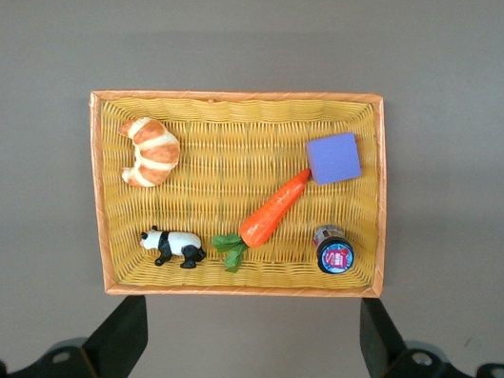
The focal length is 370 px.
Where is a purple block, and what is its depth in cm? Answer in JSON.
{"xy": [333, 159], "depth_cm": 49.7}
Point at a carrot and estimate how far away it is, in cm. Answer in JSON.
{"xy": [257, 228], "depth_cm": 52.7}
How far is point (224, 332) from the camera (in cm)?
59.5
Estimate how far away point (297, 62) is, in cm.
54.9
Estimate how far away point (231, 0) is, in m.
0.54
